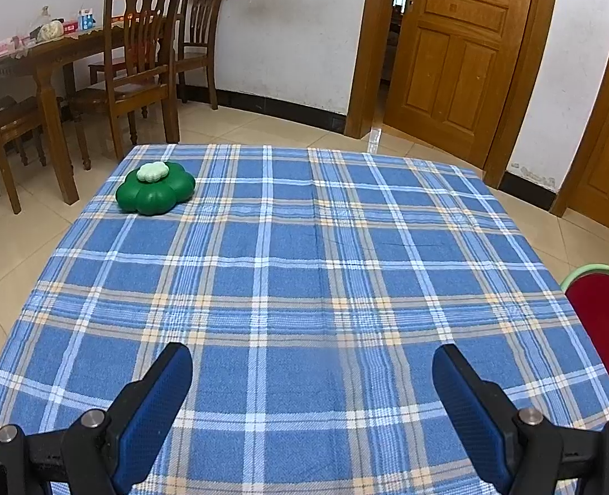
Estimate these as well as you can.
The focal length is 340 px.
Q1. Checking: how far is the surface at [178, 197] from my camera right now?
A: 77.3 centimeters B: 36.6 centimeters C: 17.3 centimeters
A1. B

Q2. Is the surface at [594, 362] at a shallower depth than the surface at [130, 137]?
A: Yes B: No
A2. A

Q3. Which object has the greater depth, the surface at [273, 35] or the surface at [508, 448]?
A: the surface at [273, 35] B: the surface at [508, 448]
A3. A

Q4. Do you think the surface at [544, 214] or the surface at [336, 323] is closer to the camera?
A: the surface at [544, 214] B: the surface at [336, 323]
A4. B

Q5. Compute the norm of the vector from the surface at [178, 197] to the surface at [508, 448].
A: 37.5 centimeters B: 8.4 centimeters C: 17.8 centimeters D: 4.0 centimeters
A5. A

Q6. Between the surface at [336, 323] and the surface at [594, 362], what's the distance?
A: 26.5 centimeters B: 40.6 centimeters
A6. A

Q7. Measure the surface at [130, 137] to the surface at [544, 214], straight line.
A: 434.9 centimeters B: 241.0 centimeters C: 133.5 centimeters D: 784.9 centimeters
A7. B

